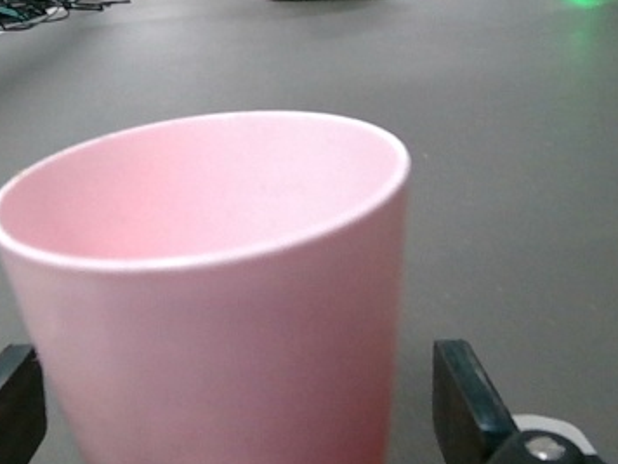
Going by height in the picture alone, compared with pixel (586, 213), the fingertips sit lower.
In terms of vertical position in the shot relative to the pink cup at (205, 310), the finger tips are further down.
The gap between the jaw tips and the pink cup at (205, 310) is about 83 millimetres.
